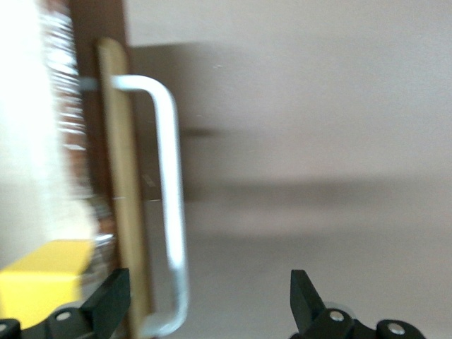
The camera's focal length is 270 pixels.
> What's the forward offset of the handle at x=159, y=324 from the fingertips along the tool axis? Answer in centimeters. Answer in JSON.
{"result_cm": 1.4}
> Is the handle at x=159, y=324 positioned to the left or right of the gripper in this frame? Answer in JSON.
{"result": "left"}
